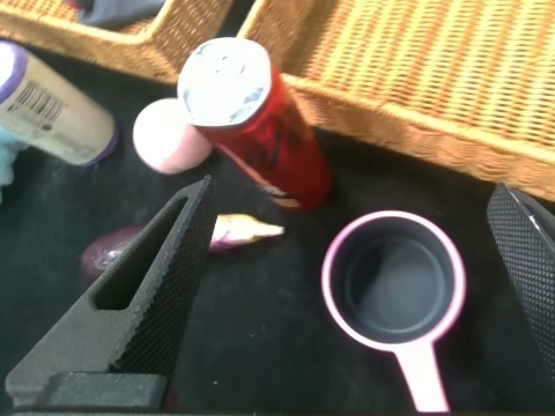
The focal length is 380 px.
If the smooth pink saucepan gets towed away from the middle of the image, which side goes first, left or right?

Right.

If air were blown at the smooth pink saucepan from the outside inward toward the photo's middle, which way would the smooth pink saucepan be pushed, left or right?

Left.

